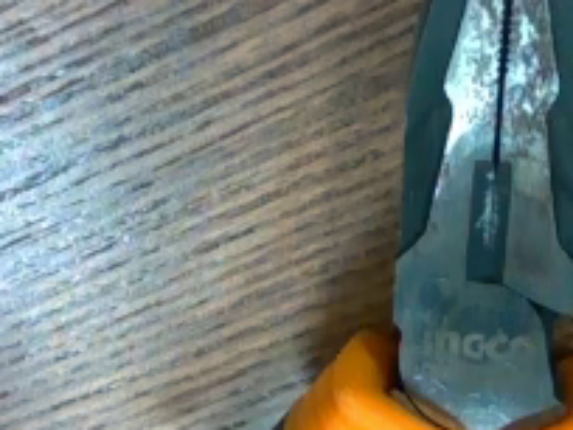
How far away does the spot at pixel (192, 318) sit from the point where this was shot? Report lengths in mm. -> Looks like 109 mm.
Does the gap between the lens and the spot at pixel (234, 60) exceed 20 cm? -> nope
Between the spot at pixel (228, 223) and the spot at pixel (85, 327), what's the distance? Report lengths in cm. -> It comes to 2.2 cm.
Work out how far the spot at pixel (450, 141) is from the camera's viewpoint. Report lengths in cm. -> The camera is 8.0 cm from the spot at pixel (450, 141).
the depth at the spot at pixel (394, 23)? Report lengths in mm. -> That's 93 mm.
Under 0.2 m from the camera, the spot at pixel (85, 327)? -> yep
